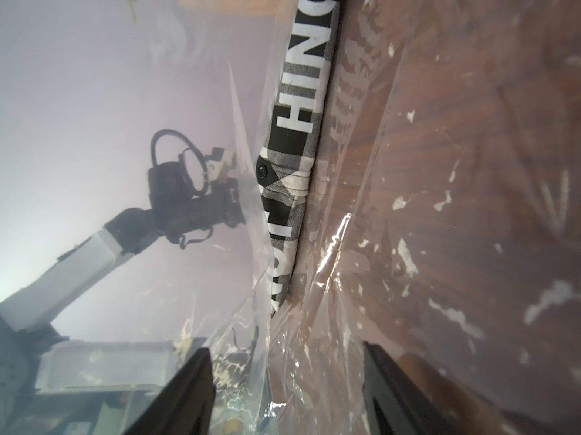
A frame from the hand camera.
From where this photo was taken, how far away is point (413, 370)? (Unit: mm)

86 mm

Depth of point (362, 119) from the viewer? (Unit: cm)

12.9 cm

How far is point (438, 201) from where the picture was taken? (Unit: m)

0.083 m

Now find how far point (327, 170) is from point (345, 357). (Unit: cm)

10.2 cm

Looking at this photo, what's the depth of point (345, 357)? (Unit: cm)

12.3 cm

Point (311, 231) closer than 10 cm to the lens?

no

